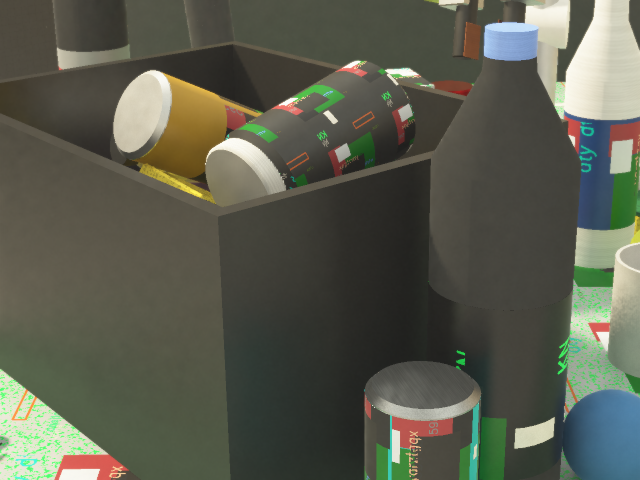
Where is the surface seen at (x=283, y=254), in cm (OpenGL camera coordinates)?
(-2.1, -0.8, -67.0)

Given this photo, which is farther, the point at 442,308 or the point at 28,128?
the point at 28,128

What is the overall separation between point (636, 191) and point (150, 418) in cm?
58.2

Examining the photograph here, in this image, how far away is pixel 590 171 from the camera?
43.34 inches

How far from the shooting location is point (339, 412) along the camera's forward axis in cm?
73.8

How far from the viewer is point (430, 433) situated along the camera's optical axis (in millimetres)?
629

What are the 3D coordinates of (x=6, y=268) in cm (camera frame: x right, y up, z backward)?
(-24.1, -2.2, -88.5)

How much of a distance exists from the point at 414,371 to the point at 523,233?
10.2cm

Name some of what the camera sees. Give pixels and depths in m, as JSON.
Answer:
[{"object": "can", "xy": [174, 123], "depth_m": 0.802}, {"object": "jar", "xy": [315, 136], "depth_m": 0.767}]

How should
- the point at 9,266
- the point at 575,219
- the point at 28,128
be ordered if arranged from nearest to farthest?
the point at 575,219 < the point at 28,128 < the point at 9,266

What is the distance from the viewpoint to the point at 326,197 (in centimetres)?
68.0

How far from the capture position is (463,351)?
68.7cm

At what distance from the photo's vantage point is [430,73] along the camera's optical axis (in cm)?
187.5

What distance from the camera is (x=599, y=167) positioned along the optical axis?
109.7 cm

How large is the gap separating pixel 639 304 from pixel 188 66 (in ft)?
1.492

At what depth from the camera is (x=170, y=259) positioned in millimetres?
684

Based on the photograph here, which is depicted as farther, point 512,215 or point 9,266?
point 9,266

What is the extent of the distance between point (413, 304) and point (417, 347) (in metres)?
0.033
